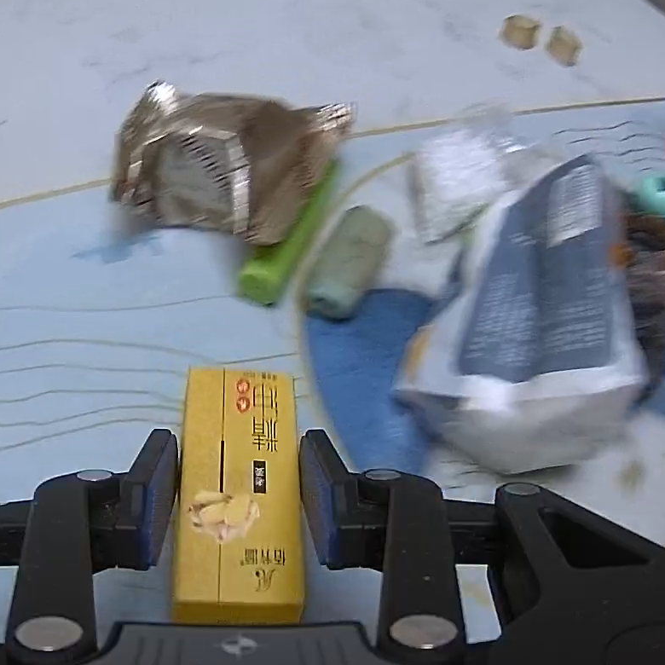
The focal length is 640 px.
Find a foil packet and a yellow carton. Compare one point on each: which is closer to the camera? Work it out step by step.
Foil packet: pixel (228, 169), depth: about 23.1 cm
Yellow carton: pixel (240, 493), depth: about 13.3 cm
Depths: 13.3 < 23.1
Closer: yellow carton
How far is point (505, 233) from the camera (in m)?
0.23
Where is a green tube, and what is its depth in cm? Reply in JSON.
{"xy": [287, 254], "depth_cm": 23.8}
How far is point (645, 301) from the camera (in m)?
0.20
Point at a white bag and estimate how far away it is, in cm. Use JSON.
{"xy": [526, 339], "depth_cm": 19.1}
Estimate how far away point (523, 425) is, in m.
0.18
